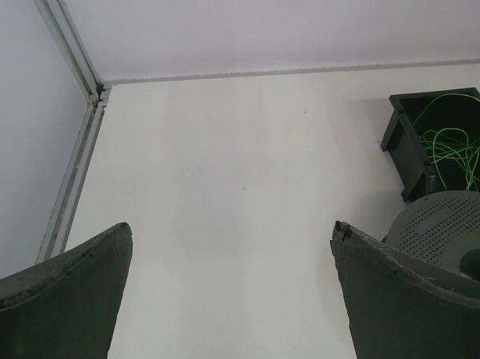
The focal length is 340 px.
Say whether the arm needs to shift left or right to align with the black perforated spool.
right
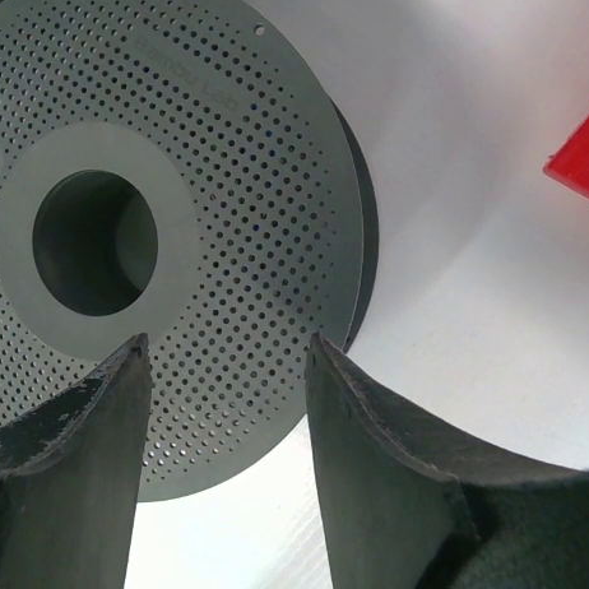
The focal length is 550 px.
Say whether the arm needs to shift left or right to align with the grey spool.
left
